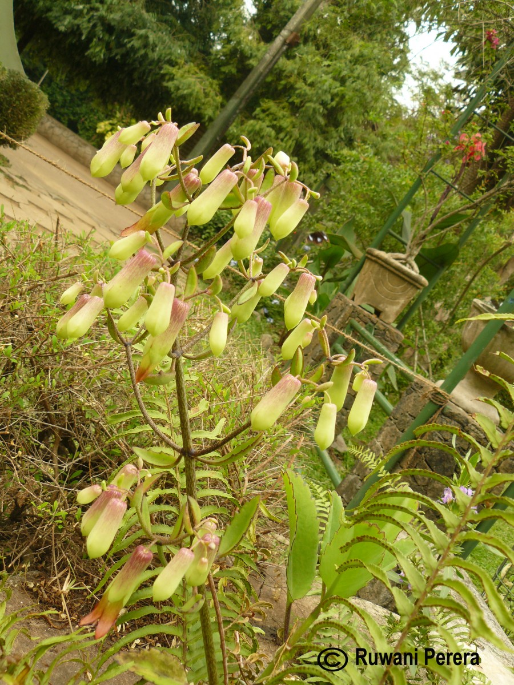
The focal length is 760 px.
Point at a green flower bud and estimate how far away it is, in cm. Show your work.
Pixel: (105, 528)
Endpoints: (89, 558), (120, 500)
Size in the image = √((120 − 89)² + (558 − 500)²) = 66 px
Real size ≈ 3.3 cm
Depth = focal length × real size ÷ size in the image = 760 × 3.3 ÷ 66 = 38.0 cm
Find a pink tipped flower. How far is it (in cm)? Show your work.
Pixel: (119, 592)
Endpoints: (95, 637), (147, 549)
Size in the image = √((147 − 95)² + (637 − 549)²) = 102 px
Real size ≈ 5.3 cm
Depth = focal length × real size ÷ size in the image = 760 × 5.3 ÷ 102 = 39.5 cm
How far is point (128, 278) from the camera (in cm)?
39.0
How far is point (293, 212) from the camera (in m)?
0.441
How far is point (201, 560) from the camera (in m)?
0.376
